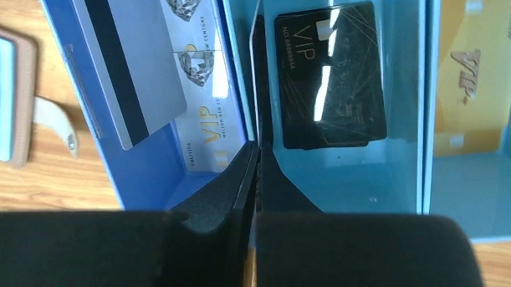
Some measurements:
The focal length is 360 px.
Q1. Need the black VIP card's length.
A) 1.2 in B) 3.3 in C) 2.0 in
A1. B

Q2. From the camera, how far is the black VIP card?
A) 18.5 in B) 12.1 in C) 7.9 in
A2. C

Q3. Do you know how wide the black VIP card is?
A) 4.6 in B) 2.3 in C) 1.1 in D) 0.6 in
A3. B

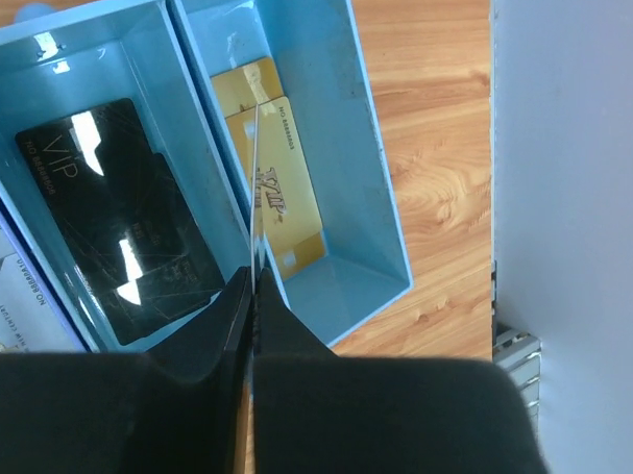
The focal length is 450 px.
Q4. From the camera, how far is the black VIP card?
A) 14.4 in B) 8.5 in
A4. B

